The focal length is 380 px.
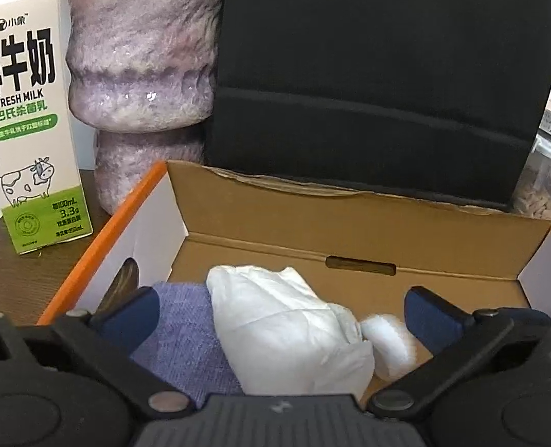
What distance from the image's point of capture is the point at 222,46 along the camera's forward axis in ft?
0.76

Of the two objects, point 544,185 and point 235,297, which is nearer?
point 235,297

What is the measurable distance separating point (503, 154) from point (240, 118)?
204 mm

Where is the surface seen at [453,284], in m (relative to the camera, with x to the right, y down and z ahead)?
(0.145, 0.052, 0.288)

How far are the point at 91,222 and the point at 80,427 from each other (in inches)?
11.41

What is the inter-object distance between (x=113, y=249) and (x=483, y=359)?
186 mm

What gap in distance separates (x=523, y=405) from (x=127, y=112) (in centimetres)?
26.0

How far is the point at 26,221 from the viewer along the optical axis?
0.25m

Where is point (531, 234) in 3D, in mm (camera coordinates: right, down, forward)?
(209, 12, 264)

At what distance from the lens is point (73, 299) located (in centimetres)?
16.0

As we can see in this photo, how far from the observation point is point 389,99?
9.76 inches

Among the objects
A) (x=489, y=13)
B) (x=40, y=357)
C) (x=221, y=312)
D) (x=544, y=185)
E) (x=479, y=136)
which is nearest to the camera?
(x=40, y=357)

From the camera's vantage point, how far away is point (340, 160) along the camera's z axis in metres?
0.27

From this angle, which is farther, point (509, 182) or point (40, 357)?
point (509, 182)

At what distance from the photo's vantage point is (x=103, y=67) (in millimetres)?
219

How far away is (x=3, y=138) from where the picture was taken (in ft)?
0.69

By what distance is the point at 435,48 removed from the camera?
223mm

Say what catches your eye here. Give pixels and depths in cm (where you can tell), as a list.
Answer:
- open cardboard box (351,212): 27.5 cm
- purple cloth (181,331)
- black paper bag (387,48): 22.8 cm
- purple vase (140,58): 22.0 cm
- crumpled white cloth (289,336)
- milk carton (22,99): 20.6 cm
